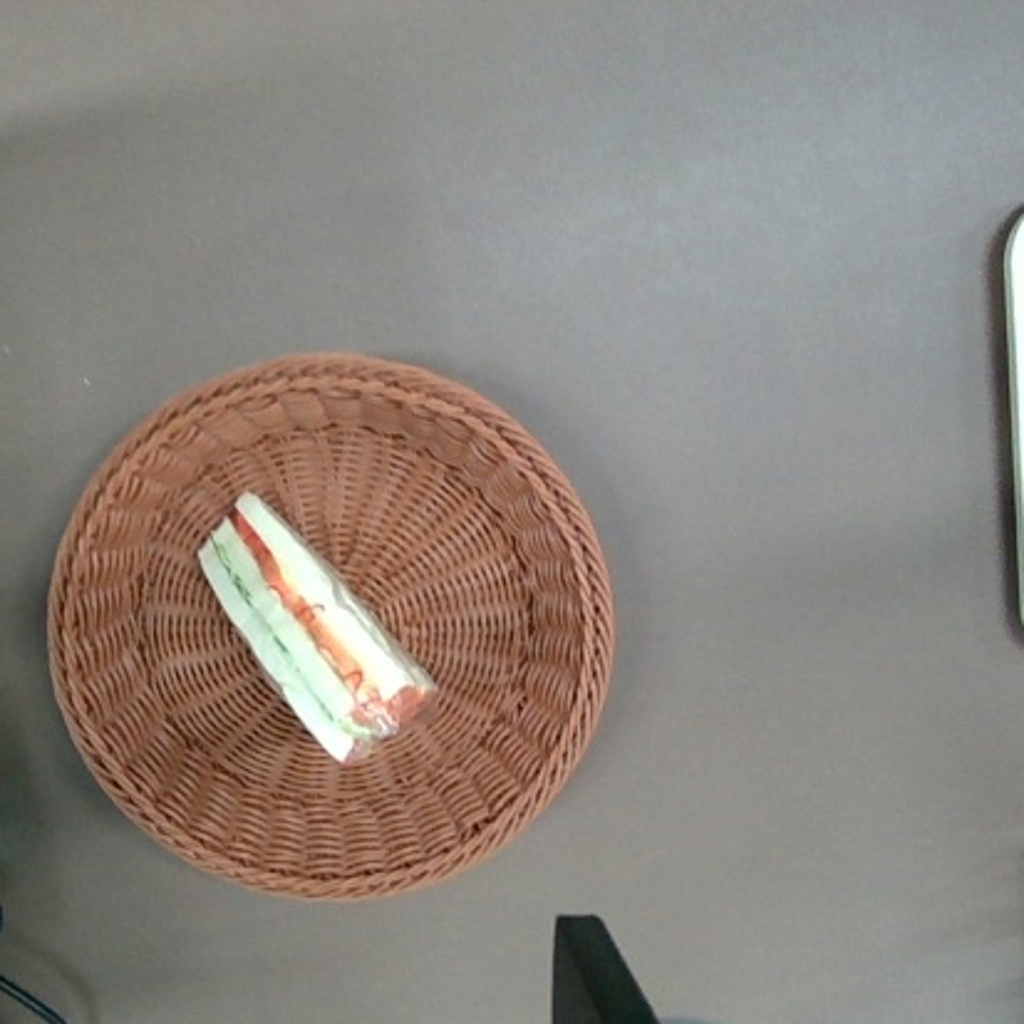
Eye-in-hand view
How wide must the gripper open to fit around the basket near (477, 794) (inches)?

11.5 in.

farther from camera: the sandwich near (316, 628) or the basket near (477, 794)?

The basket.

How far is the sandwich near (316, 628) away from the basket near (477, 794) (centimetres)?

15.7 cm.

